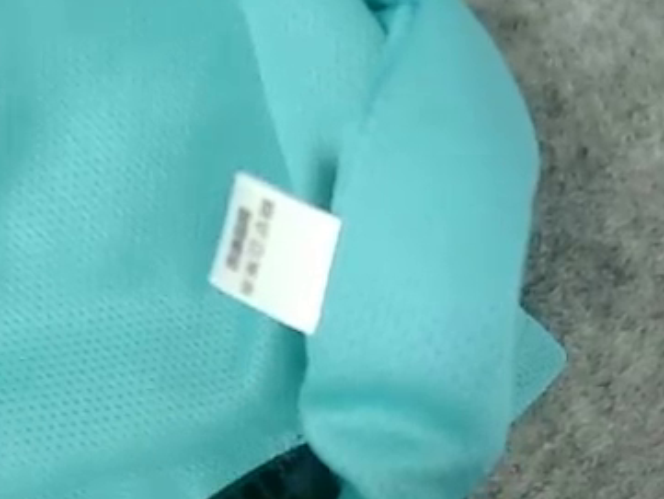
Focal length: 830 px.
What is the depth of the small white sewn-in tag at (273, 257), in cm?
12.4
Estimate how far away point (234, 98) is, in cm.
12.8
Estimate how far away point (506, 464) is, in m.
0.17
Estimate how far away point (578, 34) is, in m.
0.15
